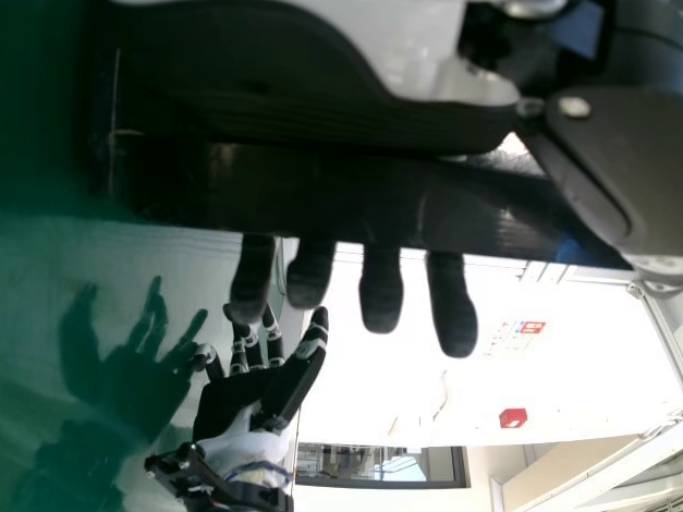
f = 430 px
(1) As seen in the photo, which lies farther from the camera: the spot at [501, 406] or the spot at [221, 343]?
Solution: the spot at [501, 406]
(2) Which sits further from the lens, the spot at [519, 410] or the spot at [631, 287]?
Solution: the spot at [519, 410]
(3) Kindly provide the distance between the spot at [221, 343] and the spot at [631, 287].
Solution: 88.0 centimeters
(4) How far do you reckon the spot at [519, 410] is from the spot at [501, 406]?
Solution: 5.8 centimeters
